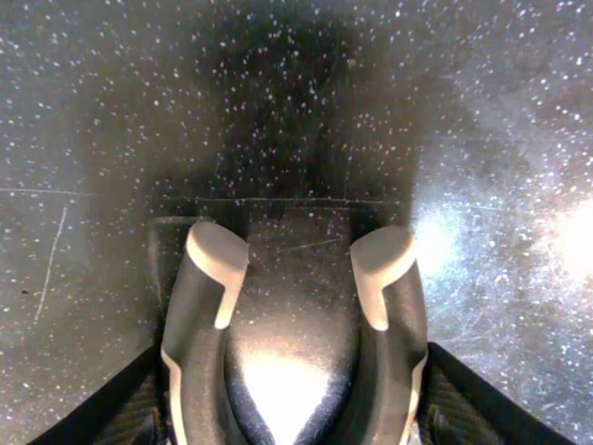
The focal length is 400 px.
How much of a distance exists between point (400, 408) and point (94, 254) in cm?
7.1

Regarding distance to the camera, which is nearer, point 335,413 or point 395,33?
point 395,33

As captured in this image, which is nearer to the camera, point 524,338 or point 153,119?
point 153,119

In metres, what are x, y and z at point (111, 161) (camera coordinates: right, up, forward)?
(-0.035, 0.012, 0.075)

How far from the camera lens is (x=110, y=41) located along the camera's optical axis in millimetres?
68

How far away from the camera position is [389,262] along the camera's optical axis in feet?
0.24

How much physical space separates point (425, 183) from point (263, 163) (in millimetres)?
33

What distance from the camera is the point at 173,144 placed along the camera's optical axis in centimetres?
7.5

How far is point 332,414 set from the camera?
0.332 ft

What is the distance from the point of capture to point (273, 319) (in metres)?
0.09

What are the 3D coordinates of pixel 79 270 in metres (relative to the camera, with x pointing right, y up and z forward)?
(-0.046, -0.010, 0.083)

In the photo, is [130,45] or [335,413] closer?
[130,45]

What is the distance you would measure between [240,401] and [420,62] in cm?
8.6

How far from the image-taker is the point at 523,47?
73mm

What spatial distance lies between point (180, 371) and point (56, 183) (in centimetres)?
4.4

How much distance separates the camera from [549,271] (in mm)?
92

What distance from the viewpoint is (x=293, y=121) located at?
75mm

